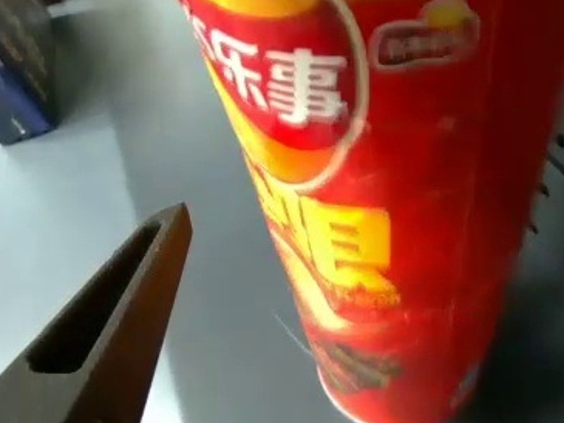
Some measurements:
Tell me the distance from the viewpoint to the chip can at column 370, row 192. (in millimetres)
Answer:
78
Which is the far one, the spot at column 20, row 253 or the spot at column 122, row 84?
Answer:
spot at column 122, row 84
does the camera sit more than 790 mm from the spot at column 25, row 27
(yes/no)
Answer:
No.
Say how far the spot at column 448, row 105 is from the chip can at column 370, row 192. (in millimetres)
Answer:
19
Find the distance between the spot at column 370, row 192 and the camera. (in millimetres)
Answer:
78
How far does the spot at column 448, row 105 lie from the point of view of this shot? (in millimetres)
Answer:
65
